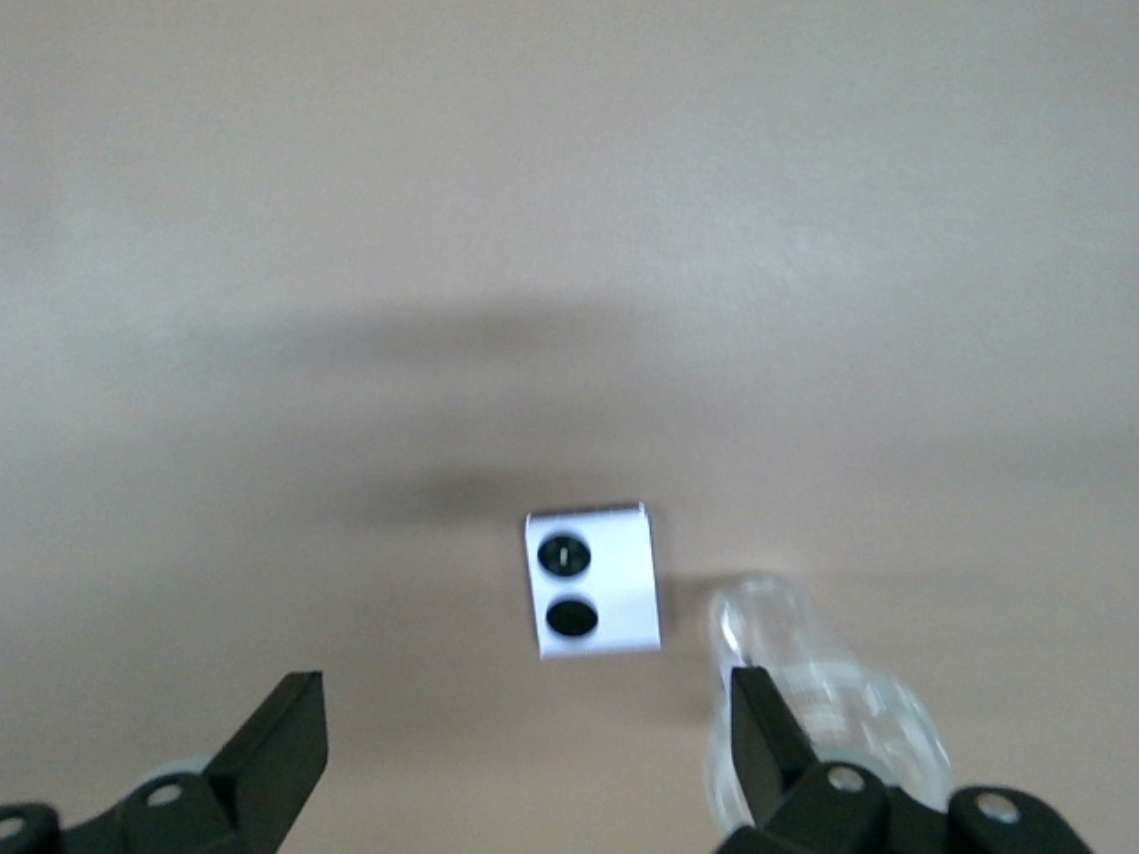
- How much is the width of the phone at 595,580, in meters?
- 0.073 m.
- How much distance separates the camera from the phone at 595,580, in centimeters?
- 40.5 cm.
